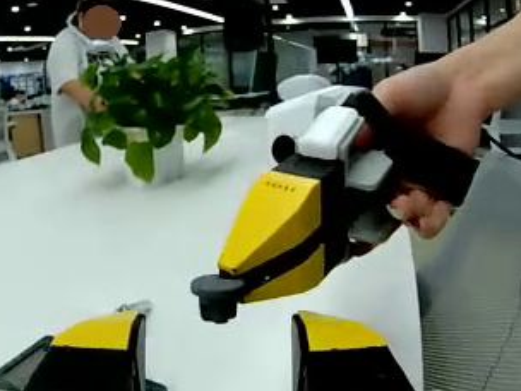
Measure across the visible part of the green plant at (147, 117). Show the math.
Actual size: about 27.1 cm
Opposite edges: (87, 125), (212, 109)
Size in the image = sqrt((212 - 87)^2 + (125 - 109)^2) = 126 px
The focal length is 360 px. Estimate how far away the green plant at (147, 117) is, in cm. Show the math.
Depth = focal length * actual size / size in the image = 360 * 27.1 / 126 = 77.4 cm
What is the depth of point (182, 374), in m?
0.251
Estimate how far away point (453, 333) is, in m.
0.236
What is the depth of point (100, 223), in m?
0.578
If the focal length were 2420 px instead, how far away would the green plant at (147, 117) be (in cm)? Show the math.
Depth = focal length * actual size / size in the image = 2420 * 27.1 / 126 = 520.5 cm
